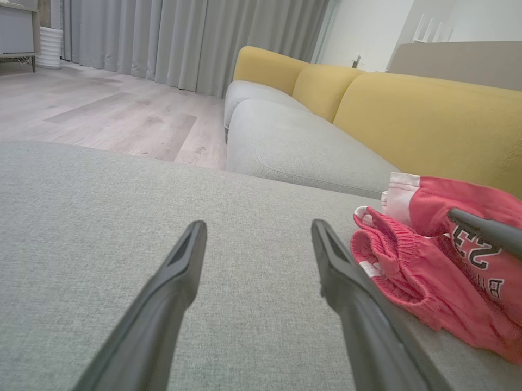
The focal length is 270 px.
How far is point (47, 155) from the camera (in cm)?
34.6
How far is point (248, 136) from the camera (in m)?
0.878
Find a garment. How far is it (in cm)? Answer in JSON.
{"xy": [471, 291], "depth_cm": 20.5}
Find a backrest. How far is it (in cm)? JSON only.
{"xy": [502, 139], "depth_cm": 65.2}
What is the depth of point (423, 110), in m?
0.928
